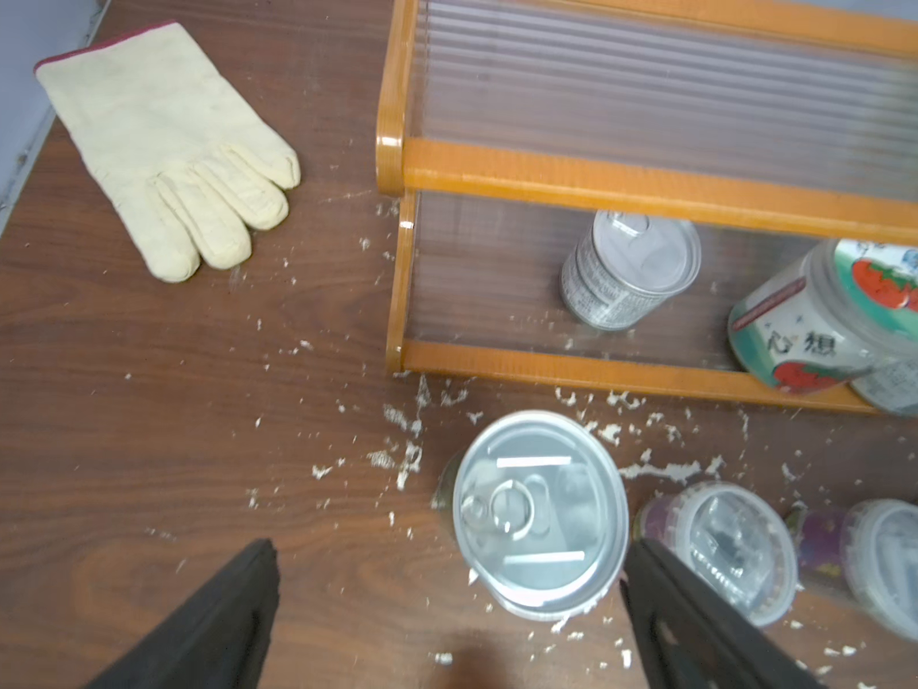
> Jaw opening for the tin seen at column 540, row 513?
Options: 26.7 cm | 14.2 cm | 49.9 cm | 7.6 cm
7.6 cm
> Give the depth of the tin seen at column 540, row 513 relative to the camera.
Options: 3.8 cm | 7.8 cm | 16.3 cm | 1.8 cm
16.3 cm
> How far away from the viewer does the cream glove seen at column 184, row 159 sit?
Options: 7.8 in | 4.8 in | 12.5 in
12.5 in
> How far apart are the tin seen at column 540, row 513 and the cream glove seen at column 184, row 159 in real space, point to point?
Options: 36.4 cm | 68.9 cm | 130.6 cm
36.4 cm
